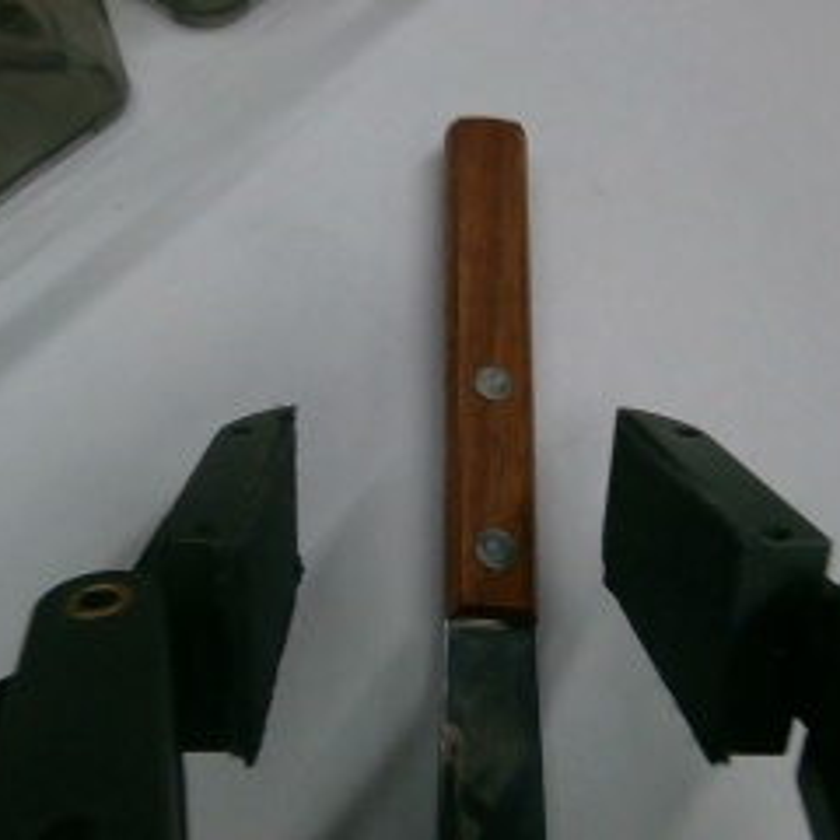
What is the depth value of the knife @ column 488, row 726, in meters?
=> 0.101 meters
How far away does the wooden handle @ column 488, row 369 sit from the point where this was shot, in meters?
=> 0.124 meters
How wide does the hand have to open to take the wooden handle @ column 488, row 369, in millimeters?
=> 13 millimeters
